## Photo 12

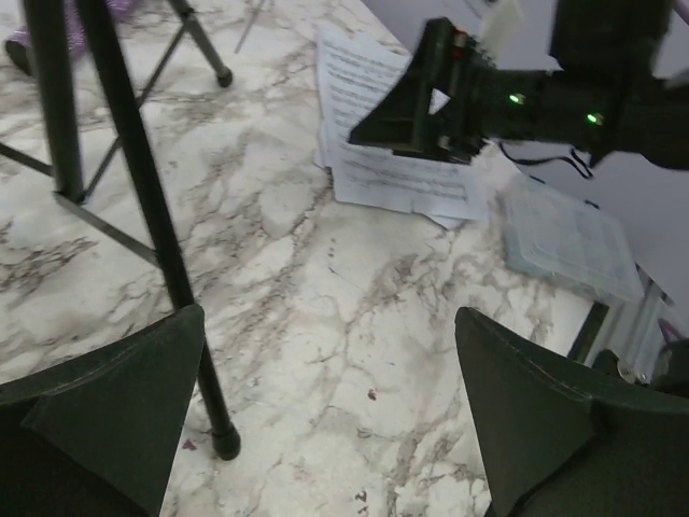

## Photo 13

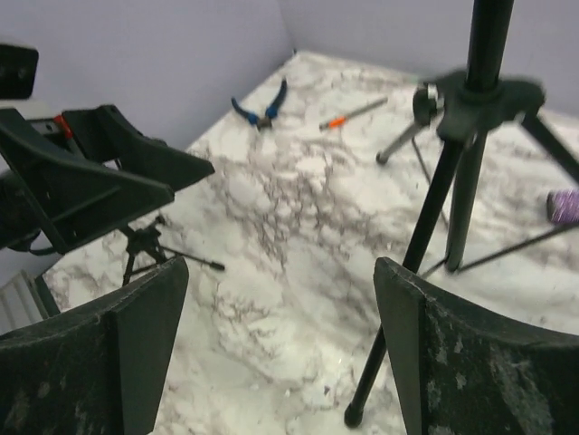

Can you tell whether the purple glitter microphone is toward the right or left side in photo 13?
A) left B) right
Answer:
B
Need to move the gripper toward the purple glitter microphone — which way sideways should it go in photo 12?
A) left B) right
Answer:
A
